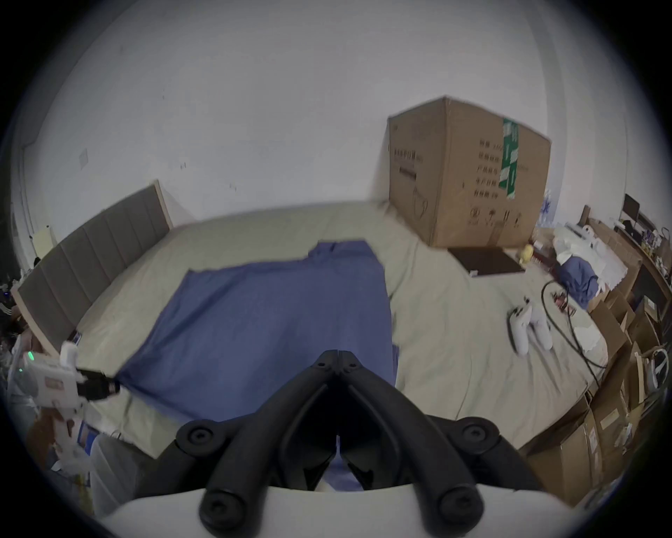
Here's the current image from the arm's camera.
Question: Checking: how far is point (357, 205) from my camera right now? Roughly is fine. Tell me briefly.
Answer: Roughly 102 cm.

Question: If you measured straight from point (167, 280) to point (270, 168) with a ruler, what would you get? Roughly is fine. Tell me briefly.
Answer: Estimated: 78 cm.

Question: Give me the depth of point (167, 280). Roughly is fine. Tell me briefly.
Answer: Depth: 55 cm.

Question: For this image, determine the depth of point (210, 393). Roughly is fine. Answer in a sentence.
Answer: It's roughly 26 cm from the lens.

